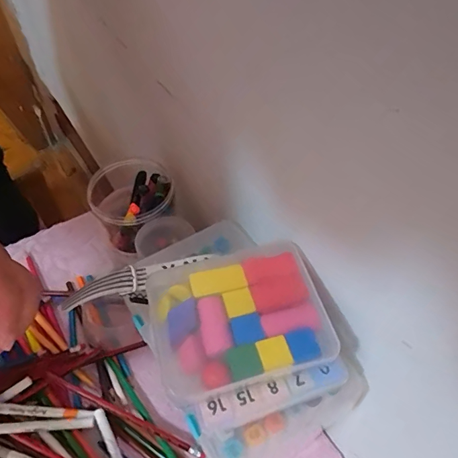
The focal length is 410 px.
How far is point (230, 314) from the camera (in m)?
0.28
